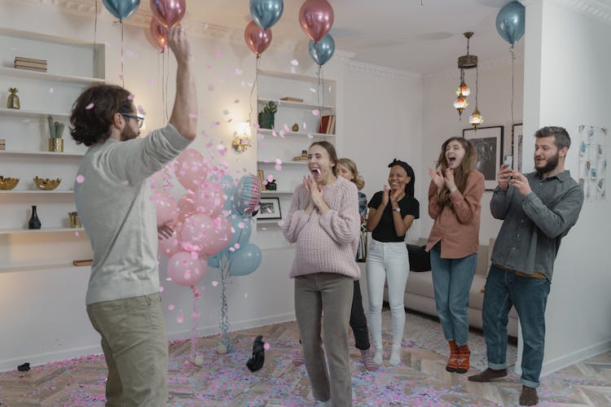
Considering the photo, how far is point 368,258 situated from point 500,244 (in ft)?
2.86

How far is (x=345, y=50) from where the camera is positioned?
5.26m

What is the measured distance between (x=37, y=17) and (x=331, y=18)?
220 cm

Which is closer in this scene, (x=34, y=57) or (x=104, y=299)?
(x=104, y=299)

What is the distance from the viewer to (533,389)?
115 inches

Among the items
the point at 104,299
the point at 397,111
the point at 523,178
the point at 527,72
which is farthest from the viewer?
the point at 397,111

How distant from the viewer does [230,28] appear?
446 centimetres

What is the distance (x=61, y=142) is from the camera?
3.78 metres

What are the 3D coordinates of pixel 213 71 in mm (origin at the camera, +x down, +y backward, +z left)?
(-1200, -4465, 831)

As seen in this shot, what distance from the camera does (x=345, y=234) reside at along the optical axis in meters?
2.37

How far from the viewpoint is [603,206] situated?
372cm

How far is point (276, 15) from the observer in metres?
3.47

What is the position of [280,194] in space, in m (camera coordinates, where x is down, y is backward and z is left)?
(-0.09, -5.19, 0.26)

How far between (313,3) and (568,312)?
9.42 ft

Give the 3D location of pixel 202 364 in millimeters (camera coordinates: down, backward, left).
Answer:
(1141, -3492, 731)

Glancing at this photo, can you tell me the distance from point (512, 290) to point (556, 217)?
54 cm

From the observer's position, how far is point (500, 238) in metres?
3.04

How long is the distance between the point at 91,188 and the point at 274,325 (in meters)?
3.25

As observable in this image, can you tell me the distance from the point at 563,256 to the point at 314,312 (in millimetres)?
1976

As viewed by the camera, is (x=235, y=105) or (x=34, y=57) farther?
(x=235, y=105)

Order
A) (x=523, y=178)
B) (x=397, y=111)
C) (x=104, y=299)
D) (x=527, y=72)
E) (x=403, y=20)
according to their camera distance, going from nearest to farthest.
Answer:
(x=104, y=299) < (x=523, y=178) < (x=527, y=72) < (x=403, y=20) < (x=397, y=111)

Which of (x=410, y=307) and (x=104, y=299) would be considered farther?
(x=410, y=307)

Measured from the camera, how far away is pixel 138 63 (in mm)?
4086
